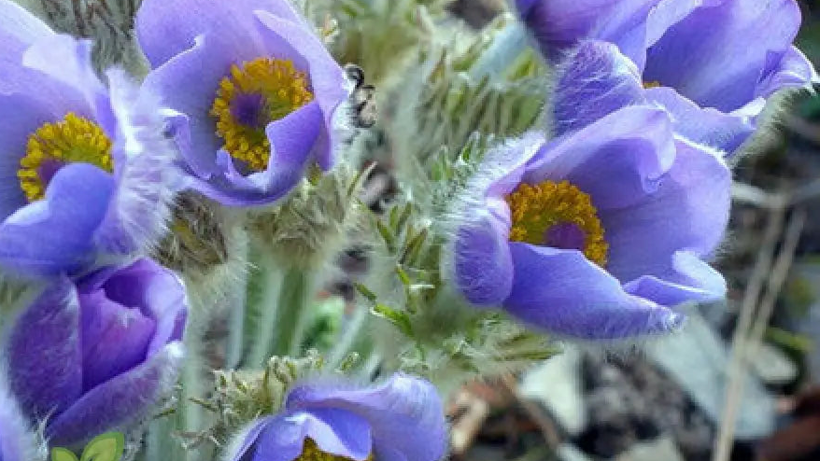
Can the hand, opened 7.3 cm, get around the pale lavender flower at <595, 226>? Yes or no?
Yes

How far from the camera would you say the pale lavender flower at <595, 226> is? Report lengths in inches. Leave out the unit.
13.8

